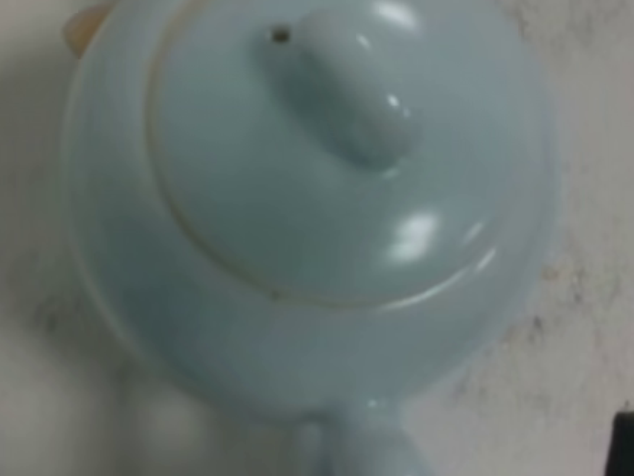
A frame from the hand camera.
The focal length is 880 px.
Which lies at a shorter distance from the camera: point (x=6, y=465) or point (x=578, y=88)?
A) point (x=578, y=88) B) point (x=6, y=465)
B)
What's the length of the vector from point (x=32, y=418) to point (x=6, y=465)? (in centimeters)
0.9 cm
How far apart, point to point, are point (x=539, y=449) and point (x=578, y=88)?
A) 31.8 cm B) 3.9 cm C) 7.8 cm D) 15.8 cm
C)
